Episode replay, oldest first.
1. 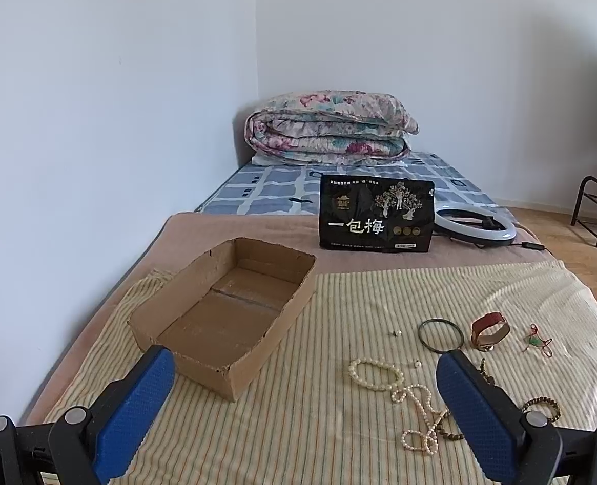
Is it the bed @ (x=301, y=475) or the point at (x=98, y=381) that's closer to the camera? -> Of the bed @ (x=301, y=475) and the point at (x=98, y=381), the camera is closer to the bed @ (x=301, y=475).
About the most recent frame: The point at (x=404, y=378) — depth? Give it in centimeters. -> Looking through the camera, the point at (x=404, y=378) is about 35.2 cm away.
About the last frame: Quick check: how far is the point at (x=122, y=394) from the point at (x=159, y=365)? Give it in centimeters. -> The distance of the point at (x=122, y=394) from the point at (x=159, y=365) is about 2.1 cm.
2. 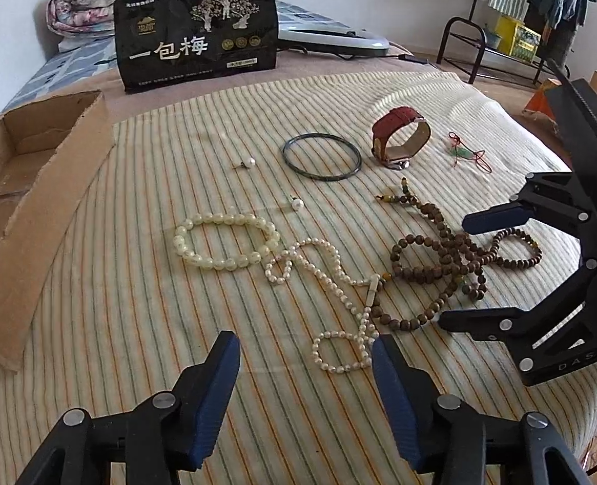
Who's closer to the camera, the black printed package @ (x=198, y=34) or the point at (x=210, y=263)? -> Out of the black printed package @ (x=198, y=34) and the point at (x=210, y=263), closest to the camera is the point at (x=210, y=263).
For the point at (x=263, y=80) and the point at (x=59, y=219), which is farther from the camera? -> Of the two, the point at (x=263, y=80) and the point at (x=59, y=219), the farther is the point at (x=263, y=80).
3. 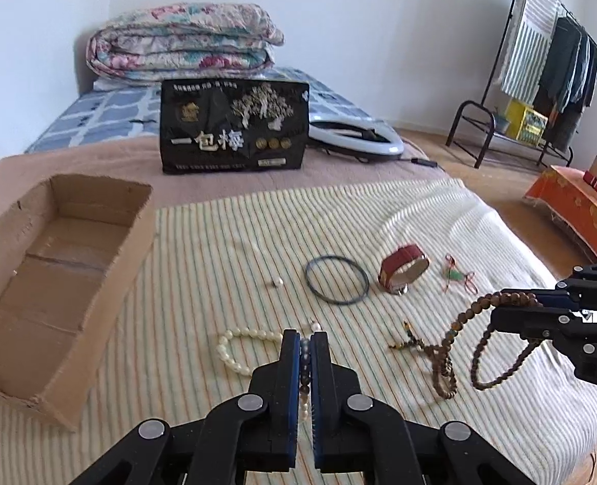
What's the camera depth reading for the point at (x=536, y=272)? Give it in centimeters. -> The z-distance from the camera to the point at (x=536, y=272) is 42.5 cm.
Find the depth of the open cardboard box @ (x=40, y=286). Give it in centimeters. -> The range from the camera to the open cardboard box @ (x=40, y=286) is 25.0 cm.
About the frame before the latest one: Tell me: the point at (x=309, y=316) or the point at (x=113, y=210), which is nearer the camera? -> When the point at (x=309, y=316) and the point at (x=113, y=210) are compared by distance to the camera, the closer is the point at (x=309, y=316).
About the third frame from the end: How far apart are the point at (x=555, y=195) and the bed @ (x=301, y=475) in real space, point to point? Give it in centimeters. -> Taking depth into account, the point at (x=555, y=195) and the bed @ (x=301, y=475) are 245.2 cm apart.
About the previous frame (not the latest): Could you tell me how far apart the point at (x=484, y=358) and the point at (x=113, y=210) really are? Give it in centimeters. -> A straight line from the point at (x=484, y=358) to the point at (x=113, y=210) would be 28.8 cm long.
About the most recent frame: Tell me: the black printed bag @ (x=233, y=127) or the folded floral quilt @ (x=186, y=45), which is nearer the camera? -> Out of the black printed bag @ (x=233, y=127) and the folded floral quilt @ (x=186, y=45), closest to the camera is the black printed bag.
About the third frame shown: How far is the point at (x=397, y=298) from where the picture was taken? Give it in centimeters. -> The depth at the point at (x=397, y=298) is 33.4 cm.
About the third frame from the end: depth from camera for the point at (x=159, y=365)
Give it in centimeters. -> From the look of it, the point at (x=159, y=365) is 9.4 cm from the camera.
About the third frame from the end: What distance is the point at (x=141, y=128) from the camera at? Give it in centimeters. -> From the lens, the point at (x=141, y=128) is about 61.9 cm away.
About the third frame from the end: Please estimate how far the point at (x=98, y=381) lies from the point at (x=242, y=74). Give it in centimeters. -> A string stretched from the point at (x=98, y=381) to the point at (x=242, y=74) would measure 140.4 cm.
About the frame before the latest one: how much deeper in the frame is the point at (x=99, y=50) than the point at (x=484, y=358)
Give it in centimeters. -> Depth-wise, the point at (x=99, y=50) exceeds the point at (x=484, y=358) by 48.6 cm.
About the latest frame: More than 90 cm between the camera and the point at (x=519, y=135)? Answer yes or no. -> Yes
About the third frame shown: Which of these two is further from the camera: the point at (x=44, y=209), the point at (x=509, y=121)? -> For the point at (x=44, y=209) versus the point at (x=509, y=121), the deeper object is the point at (x=509, y=121).
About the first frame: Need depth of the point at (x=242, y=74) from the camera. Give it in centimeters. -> Along the camera's viewing axis, the point at (x=242, y=74) is 133.7 cm out.
